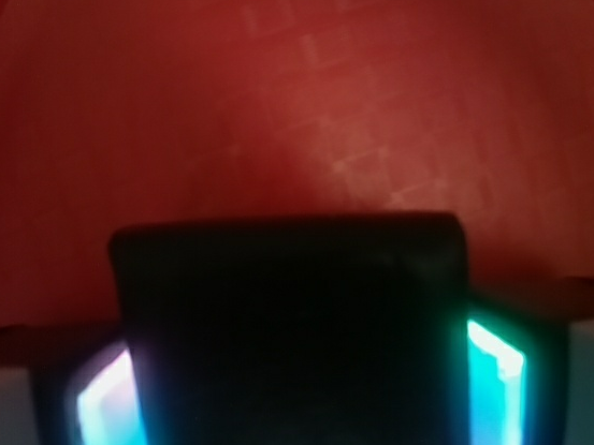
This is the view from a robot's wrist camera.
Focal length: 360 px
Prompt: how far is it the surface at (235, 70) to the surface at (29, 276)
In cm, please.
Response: About 6.4 centimetres.

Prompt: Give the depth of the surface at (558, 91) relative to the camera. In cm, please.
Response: Roughly 7.1 centimetres from the viewpoint.

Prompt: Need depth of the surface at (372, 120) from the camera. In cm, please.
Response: Maybe 7.2 centimetres.

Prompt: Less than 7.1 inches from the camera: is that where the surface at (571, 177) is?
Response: Yes.

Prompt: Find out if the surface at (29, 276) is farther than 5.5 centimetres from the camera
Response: Yes.

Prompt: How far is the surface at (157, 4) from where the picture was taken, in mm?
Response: It's 69 millimetres away.

